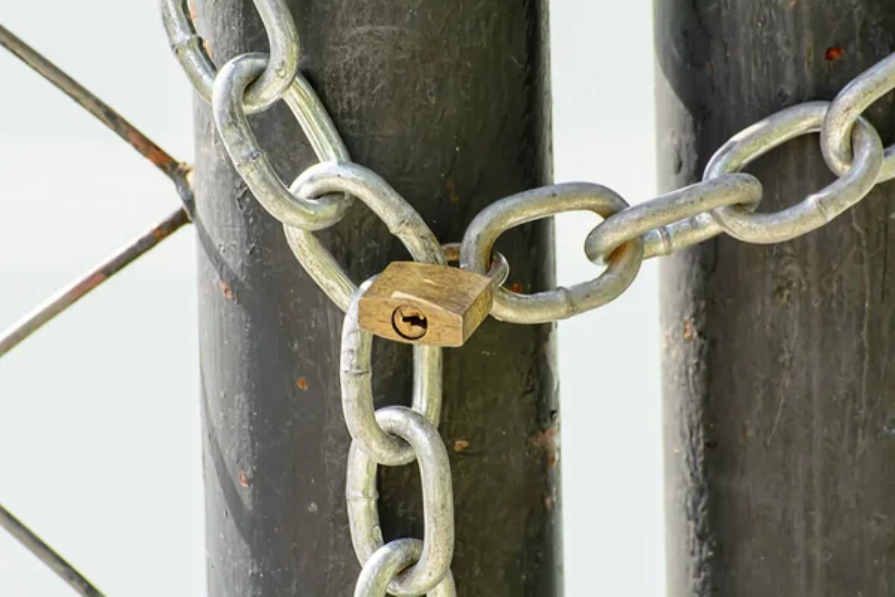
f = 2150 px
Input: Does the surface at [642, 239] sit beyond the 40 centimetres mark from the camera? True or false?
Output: True
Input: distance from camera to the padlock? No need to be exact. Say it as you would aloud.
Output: Fifty-two centimetres
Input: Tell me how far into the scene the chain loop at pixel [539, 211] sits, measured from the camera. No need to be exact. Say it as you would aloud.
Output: Fifty-four centimetres
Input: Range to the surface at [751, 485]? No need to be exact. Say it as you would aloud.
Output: Sixty centimetres
